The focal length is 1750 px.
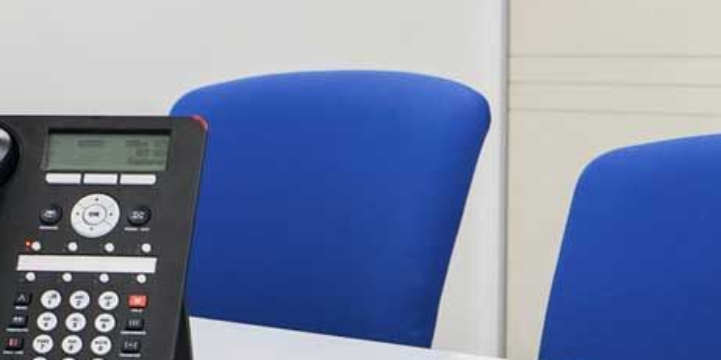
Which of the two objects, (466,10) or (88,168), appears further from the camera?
(466,10)

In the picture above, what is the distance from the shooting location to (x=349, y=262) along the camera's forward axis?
1856 mm

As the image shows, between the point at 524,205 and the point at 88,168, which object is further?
the point at 524,205

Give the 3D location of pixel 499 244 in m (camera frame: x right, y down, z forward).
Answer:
(0.33, 0.15, 4.12)

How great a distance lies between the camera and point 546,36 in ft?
13.3

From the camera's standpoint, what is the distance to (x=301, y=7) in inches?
150

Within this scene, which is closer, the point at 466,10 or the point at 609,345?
the point at 609,345

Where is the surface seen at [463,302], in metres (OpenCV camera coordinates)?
(0.24, 0.29, 4.11)

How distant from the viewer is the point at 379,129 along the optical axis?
6.15 ft

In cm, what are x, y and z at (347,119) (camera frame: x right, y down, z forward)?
(-1, -7, 191)

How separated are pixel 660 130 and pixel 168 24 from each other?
42.3 inches

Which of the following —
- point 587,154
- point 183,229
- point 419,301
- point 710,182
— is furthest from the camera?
point 587,154

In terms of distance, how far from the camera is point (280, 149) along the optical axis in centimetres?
196

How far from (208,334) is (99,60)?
84.2 inches

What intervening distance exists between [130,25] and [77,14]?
0.12 m

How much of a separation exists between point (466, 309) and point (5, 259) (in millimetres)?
3042

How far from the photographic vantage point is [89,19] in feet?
11.7

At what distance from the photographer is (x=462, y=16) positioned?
13.3ft

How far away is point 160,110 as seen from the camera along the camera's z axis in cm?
362

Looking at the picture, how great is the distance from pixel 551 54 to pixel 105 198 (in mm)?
2969

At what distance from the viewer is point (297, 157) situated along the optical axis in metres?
1.94

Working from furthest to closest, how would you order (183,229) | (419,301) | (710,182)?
(419,301) > (710,182) > (183,229)

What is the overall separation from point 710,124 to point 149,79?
3.84ft
